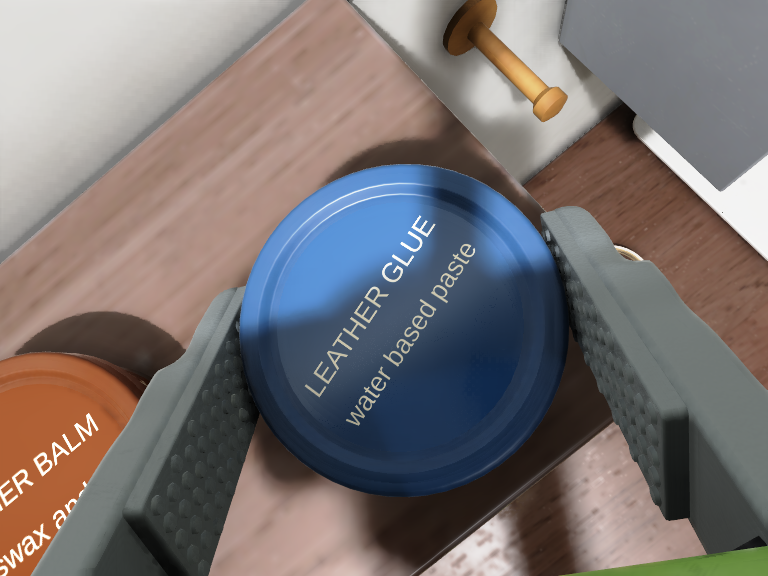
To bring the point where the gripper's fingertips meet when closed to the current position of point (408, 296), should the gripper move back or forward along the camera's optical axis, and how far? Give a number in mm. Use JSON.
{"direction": "back", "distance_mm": 27}

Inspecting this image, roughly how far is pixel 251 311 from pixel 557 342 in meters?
0.07

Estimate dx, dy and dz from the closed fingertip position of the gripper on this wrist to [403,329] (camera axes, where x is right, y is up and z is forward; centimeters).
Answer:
(0.0, -1.2, -2.8)

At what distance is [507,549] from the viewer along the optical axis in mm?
544

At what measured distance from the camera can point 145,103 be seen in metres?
0.19

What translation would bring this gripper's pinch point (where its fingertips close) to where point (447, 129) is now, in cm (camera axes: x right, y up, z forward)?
(1.6, 4.7, 2.6)

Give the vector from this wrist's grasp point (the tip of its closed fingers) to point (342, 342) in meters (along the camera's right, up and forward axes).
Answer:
(-0.013, -0.015, -0.026)

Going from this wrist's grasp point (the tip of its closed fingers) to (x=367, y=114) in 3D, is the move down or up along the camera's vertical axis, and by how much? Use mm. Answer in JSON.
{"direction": "up", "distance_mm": 54}

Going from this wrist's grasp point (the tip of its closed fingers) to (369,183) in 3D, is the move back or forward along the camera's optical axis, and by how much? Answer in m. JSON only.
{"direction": "back", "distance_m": 0.023}

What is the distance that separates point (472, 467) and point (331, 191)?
6.7 centimetres

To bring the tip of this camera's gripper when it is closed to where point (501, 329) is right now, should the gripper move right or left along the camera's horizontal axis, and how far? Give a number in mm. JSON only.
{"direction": "right", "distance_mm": 20}

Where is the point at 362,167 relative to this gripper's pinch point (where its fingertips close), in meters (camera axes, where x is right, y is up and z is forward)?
(-0.011, 0.036, 0.029)

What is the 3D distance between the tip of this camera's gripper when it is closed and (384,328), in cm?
3.0

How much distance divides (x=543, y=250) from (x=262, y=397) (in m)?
0.07

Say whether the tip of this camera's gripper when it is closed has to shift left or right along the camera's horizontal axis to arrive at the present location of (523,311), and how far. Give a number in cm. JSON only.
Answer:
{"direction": "right", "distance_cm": 2.5}

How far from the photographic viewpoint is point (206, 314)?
133 millimetres

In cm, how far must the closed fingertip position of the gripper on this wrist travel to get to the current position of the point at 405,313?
2.9

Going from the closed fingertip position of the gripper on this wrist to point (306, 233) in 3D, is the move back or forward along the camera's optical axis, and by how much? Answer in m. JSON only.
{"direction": "back", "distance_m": 0.020}

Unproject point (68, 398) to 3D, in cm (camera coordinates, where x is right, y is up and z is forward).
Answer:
(-8.8, -3.1, 15.1)

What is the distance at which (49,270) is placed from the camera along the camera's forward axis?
19.1 cm
